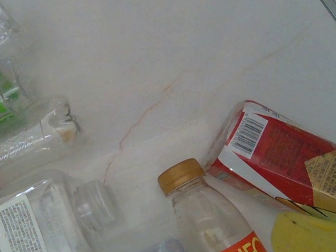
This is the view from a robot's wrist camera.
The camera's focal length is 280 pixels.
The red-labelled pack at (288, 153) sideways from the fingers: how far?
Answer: 11.6 cm to the right
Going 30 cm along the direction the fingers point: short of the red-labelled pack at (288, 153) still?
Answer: no
